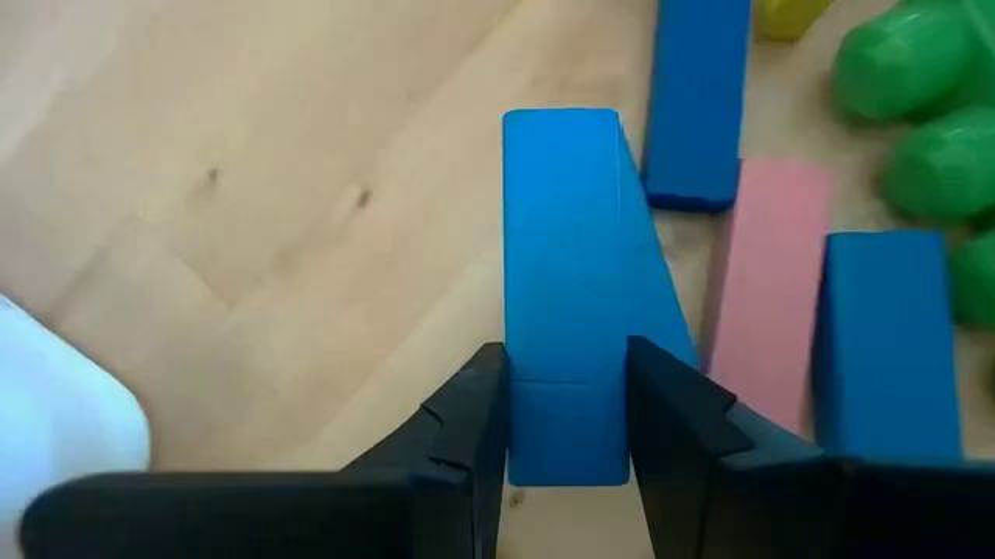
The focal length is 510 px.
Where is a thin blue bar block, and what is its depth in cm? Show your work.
Location: (588, 286)
Endpoints: (596, 109), (603, 485)
Size in pixels = sqrt((603 - 596)**2 + (485 - 109)**2) = 376 px
Actual size ~ 7.3 cm
Depth = focal length * actual size / size in pixels = 510 * 7.3 / 376 = 9.9 cm
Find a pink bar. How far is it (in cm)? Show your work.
Location: (768, 258)
Endpoints: (712, 287), (817, 300)
Size in pixels = sqrt((817 - 712)**2 + (300 - 287)**2) = 106 px
Actual size ~ 2.7 cm
Depth = focal length * actual size / size in pixels = 510 * 2.7 / 106 = 13.0 cm
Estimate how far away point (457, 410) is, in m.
0.07
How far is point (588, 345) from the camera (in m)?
0.10
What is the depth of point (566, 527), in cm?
14.4
